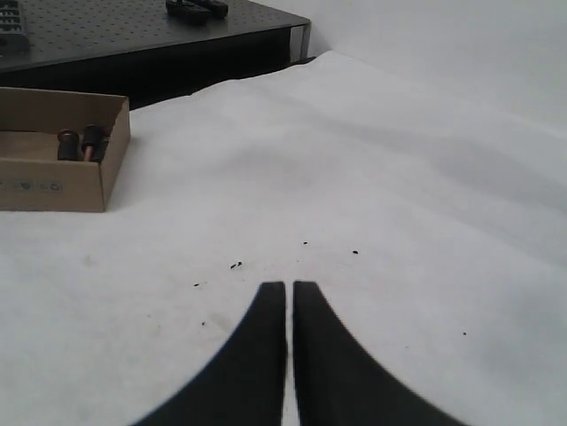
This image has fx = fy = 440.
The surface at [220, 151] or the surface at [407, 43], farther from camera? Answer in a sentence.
Of the surface at [220, 151] and the surface at [407, 43], the camera is farther from the surface at [407, 43].
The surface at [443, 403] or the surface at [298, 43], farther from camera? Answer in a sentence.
Of the surface at [443, 403] and the surface at [298, 43], the camera is farther from the surface at [298, 43].
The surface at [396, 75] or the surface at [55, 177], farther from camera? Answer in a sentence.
Of the surface at [396, 75] and the surface at [55, 177], the camera is farther from the surface at [396, 75].
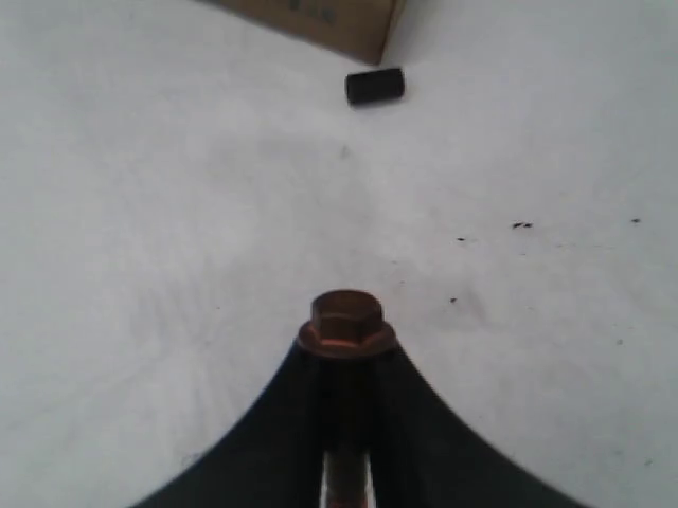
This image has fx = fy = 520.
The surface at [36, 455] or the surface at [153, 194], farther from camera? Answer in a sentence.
Of the surface at [36, 455] and the surface at [153, 194], the camera is farther from the surface at [153, 194].
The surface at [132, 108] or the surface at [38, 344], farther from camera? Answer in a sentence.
Of the surface at [132, 108] and the surface at [38, 344], the camera is farther from the surface at [132, 108].
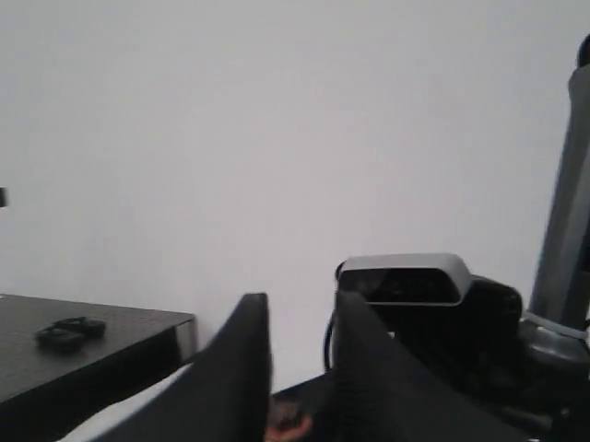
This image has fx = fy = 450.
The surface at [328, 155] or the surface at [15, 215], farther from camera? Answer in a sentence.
Of the surface at [328, 155] and the surface at [15, 215], the camera is farther from the surface at [15, 215].
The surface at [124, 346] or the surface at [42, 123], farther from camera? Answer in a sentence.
Of the surface at [124, 346] and the surface at [42, 123], the camera is farther from the surface at [42, 123].
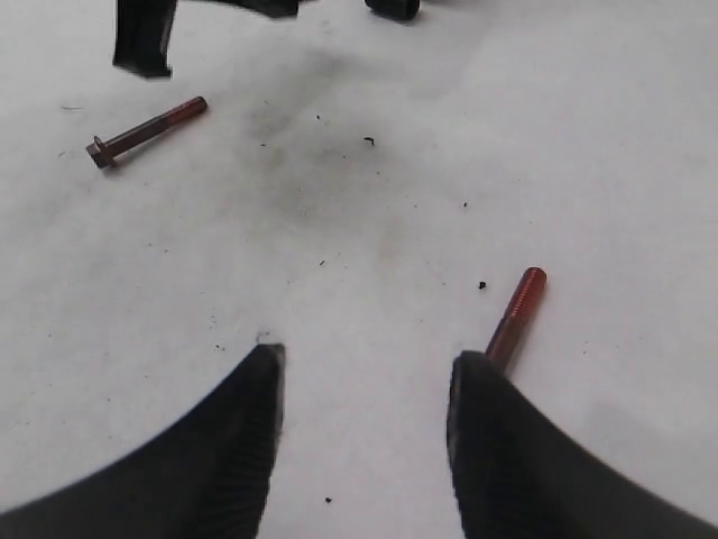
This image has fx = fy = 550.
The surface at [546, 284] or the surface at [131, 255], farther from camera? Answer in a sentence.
Of the surface at [546, 284] and the surface at [131, 255], the camera is farther from the surface at [131, 255].
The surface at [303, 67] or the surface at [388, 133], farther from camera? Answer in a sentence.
Of the surface at [303, 67] and the surface at [388, 133], the camera is farther from the surface at [303, 67].
